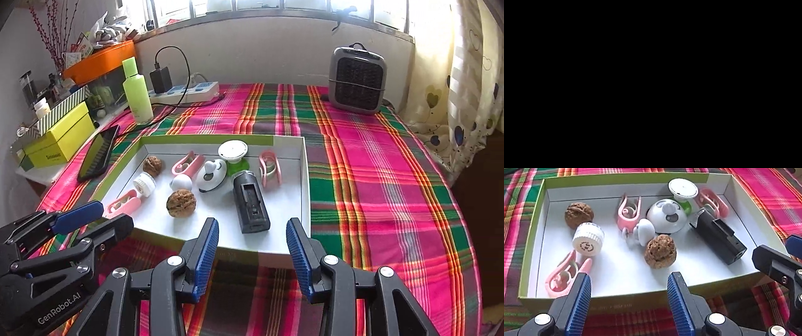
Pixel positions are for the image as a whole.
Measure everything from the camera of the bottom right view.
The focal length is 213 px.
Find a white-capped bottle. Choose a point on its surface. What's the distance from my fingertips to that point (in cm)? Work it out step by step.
Where the fingertips would meet: at (628, 279), depth ~ 13.1 cm
White-capped bottle: at (588, 244), depth ~ 18.4 cm
Ahead = object depth - fingertip depth = 18.4 - 13.1 = 5.3 cm
Right of the fingertips ~ -3.5 cm
Down from the fingertips ~ -1.6 cm
Straight-line distance = sqrt(ahead**2 + right**2 + down**2) = sqrt(5.3**2 + (-3.5)**2 + (-1.6)**2) = 6.5 cm
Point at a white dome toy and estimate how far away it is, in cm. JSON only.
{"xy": [667, 217], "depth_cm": 21.4}
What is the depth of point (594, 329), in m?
0.149
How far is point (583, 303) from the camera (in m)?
0.099
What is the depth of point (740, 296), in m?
0.173
